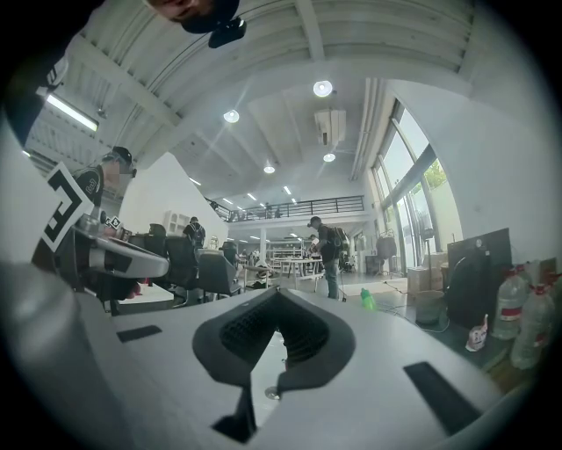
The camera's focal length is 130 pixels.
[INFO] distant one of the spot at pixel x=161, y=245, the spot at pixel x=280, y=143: The spot at pixel x=280, y=143
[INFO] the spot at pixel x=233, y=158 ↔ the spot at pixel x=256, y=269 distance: 6.91 meters
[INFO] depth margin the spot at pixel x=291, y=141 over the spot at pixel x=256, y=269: 4.16 meters
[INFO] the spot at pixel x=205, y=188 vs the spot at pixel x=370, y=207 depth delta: 3.19 meters
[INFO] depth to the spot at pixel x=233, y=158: 6.63 meters
